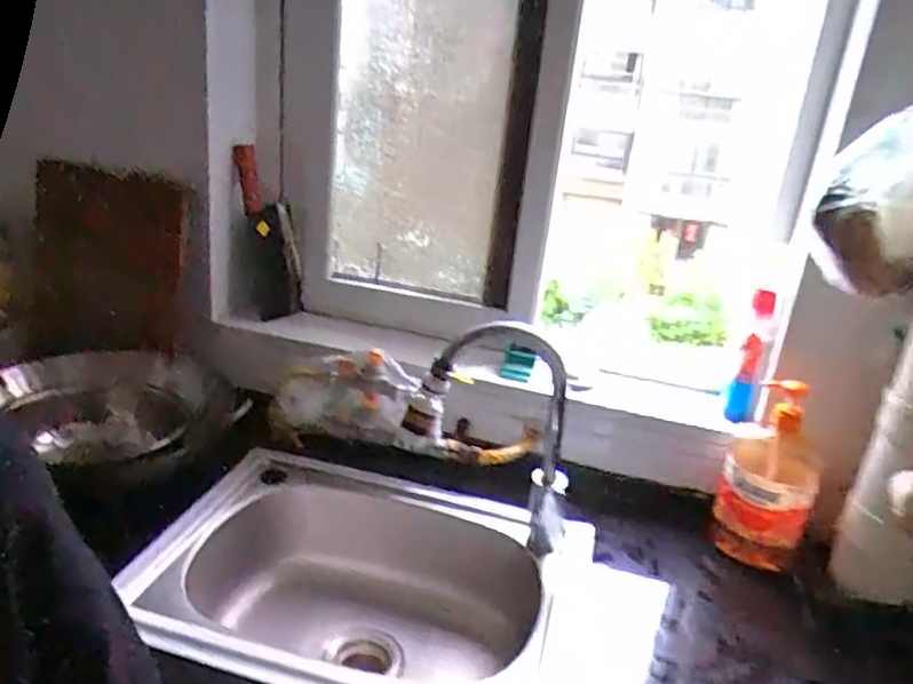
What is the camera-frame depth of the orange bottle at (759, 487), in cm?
98.5
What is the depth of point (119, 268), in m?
1.114
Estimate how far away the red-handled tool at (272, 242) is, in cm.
121.0
